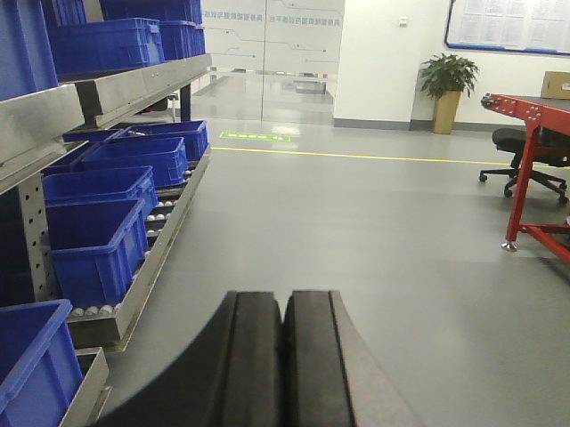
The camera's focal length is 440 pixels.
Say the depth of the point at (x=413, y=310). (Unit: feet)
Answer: 5.9 feet
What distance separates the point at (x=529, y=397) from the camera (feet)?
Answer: 4.5 feet
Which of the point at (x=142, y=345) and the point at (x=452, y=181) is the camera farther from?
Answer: the point at (x=452, y=181)
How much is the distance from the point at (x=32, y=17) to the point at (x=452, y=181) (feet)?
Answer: 10.8 feet
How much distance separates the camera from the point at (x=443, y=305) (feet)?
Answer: 6.0 feet
